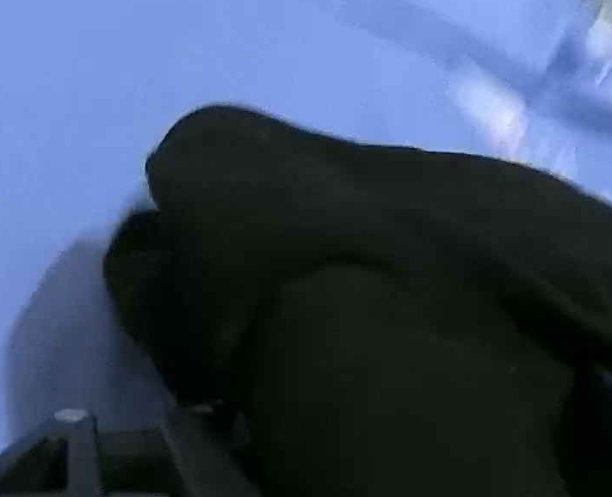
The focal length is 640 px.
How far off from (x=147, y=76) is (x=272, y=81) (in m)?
0.083

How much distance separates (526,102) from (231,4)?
311 mm

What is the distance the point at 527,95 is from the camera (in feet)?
1.853

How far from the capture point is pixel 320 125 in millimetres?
358

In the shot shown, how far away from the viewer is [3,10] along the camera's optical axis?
25.6cm

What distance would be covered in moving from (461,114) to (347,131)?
13.6 cm

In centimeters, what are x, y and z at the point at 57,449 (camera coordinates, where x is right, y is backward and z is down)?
(-4.1, -9.4, 3.2)

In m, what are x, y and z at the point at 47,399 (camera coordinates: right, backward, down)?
(-0.084, -0.188, 0.047)

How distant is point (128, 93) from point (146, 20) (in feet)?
0.196

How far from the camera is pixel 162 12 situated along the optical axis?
0.328 m

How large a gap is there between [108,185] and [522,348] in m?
0.185

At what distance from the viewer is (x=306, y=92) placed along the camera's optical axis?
368 millimetres

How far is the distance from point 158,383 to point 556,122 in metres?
0.492

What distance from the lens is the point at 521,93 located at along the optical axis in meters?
0.560

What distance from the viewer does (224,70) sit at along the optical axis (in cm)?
33.5

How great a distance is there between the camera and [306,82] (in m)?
0.374

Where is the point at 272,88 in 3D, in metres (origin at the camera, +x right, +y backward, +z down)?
(-0.021, -0.350, -0.088)

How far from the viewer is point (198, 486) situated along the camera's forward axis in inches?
3.18
